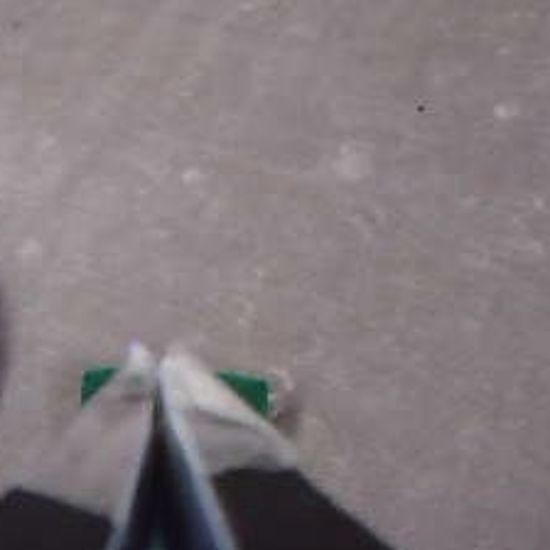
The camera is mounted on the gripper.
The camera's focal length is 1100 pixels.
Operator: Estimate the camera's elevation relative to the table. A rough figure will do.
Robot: 361 mm
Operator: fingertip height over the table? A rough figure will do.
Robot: 251 mm
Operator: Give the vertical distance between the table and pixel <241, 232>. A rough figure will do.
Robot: 0 mm
